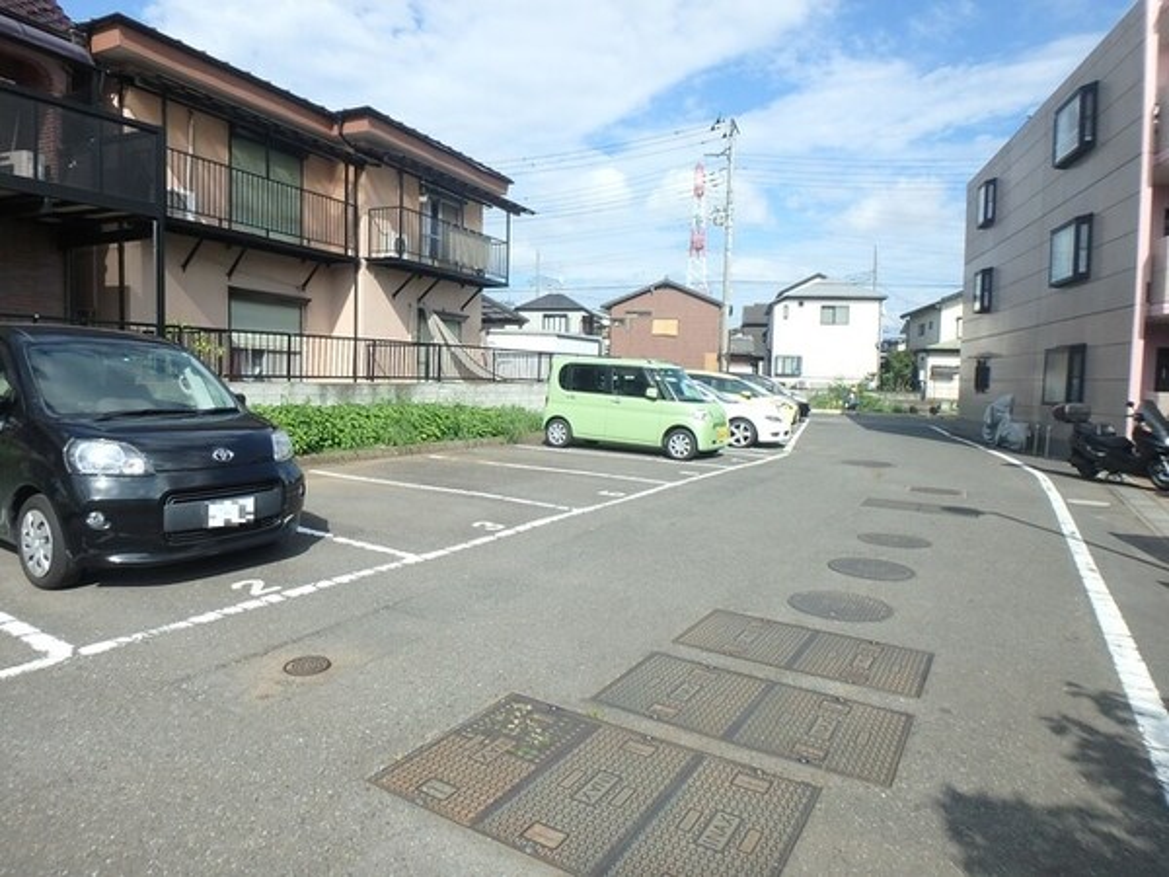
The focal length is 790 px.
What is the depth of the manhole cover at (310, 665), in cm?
397.8
